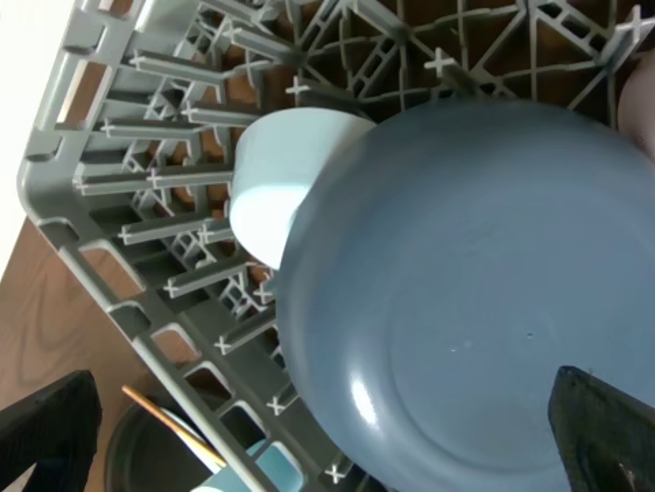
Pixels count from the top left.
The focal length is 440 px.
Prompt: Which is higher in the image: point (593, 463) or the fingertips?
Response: the fingertips

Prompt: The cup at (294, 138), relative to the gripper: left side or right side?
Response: left

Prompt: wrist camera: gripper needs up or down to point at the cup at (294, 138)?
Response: up

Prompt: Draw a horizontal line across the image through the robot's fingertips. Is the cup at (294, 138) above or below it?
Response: above

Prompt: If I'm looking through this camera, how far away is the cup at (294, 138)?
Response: 218 mm

